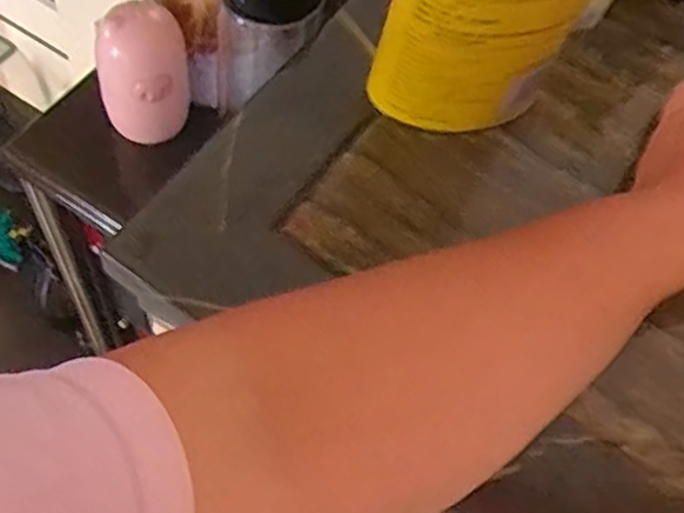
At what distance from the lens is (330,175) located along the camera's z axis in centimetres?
39.4

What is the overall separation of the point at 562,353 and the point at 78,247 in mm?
492

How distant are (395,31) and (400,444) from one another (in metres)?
0.21

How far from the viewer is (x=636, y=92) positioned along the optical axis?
44.8 cm

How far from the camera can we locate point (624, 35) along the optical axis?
0.47m

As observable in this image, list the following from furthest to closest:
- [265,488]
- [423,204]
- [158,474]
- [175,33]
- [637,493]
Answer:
1. [175,33]
2. [423,204]
3. [637,493]
4. [265,488]
5. [158,474]

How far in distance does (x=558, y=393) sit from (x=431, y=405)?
67 mm

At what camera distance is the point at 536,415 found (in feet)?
1.02

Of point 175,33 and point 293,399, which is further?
point 175,33

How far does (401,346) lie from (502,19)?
0.530 feet

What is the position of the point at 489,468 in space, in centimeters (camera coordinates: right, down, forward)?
(5.9, 8.5, 30.4)

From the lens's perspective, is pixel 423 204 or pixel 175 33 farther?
pixel 175 33

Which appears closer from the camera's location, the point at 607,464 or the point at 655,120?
the point at 607,464

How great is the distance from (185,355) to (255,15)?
0.833 ft

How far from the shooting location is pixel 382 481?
27.9 centimetres

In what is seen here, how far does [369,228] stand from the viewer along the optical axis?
0.39 meters

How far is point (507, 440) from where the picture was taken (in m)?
0.30

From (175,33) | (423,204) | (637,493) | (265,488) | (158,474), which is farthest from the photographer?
(175,33)

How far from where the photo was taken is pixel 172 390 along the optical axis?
0.25m

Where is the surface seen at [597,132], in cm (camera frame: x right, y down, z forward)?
(14.5, -7.0, 43.6)

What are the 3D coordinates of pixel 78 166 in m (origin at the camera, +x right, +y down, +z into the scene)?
(-0.206, -0.070, 0.567)

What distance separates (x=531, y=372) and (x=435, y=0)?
17.1 cm

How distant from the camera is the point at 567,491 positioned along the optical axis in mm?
335
